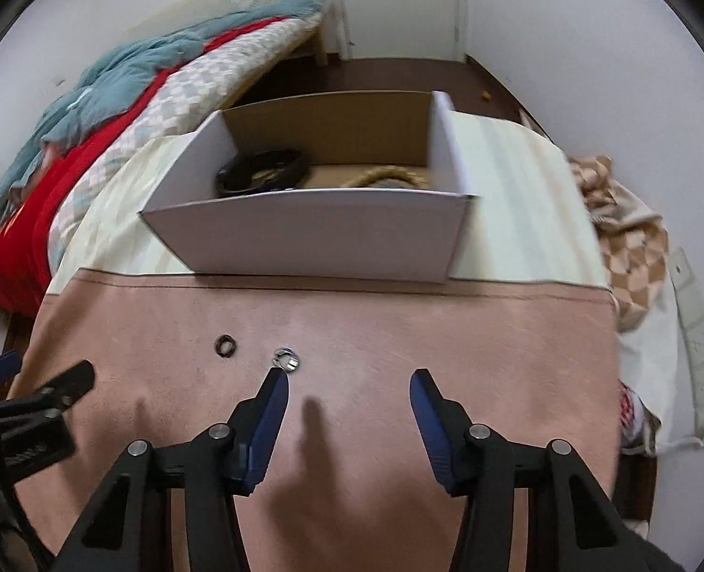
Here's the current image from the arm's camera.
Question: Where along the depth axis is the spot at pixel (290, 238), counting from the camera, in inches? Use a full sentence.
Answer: The distance between the lens and the spot at pixel (290, 238) is 5.7 in.

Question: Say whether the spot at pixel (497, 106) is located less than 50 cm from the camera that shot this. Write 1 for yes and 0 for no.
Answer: 0

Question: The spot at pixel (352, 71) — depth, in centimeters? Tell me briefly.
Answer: The depth of the spot at pixel (352, 71) is 150.6 cm.

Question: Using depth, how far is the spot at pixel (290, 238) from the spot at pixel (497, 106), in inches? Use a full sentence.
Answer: The straight-line distance between the spot at pixel (290, 238) and the spot at pixel (497, 106) is 62.4 in.

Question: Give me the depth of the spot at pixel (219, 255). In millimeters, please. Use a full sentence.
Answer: Measured from the camera, the spot at pixel (219, 255) is 167 mm away.

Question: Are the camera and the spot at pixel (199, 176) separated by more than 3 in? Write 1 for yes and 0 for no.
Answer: 1

